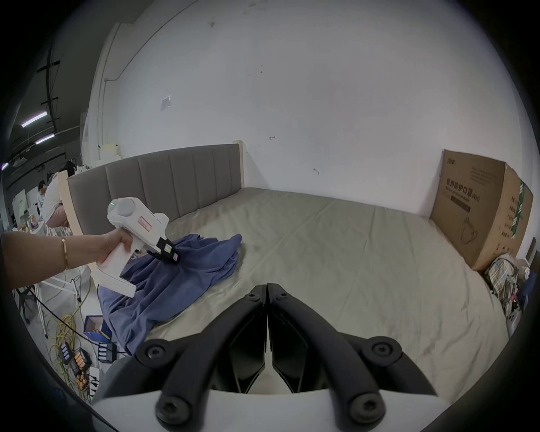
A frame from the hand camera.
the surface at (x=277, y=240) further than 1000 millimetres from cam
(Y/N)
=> N
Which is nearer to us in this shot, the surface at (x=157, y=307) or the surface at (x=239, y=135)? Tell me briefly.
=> The surface at (x=157, y=307).
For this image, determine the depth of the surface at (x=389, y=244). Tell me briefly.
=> 526 millimetres or so.
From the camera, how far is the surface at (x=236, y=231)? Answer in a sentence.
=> Its depth is about 635 millimetres.
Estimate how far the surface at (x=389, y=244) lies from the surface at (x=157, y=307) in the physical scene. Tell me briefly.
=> ~792 millimetres
